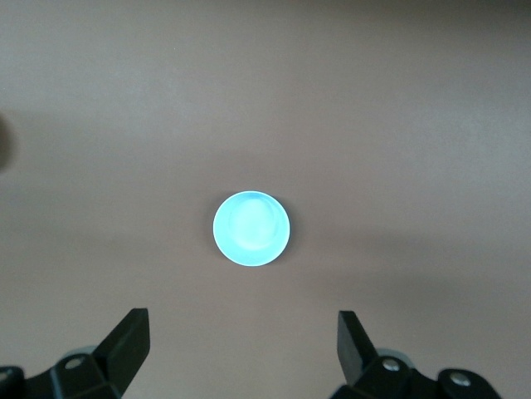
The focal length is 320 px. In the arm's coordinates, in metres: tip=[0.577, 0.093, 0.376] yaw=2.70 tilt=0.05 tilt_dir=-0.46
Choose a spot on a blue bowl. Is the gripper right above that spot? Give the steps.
Blue bowl: at (251, 228)
Spot straight below the gripper: (270, 211)
Offset right in the image: about -0.032 m
Offset up in the image: about -0.030 m
Image right, in the arm's axes = (cos(yaw), sin(yaw)) = (cos(2.70), sin(2.70)) = (-0.904, 0.427)
Image up, in the arm's axes = (-sin(yaw), cos(yaw)) = (-0.427, -0.904)
Move = offset right * image right + offset up * image up = -0.032 * (-0.904, 0.427) + (-0.030) * (-0.427, -0.904) = (0.042, 0.013) m
New position = tip + move = (0.577, 0.093) + (0.042, 0.013) = (0.619, 0.106) m
Distance to move = sqrt(0.042^2 + 0.013^2) = 0.044 m
Lined up (within 0.02 m)? 0.044 >= 0.02, so no
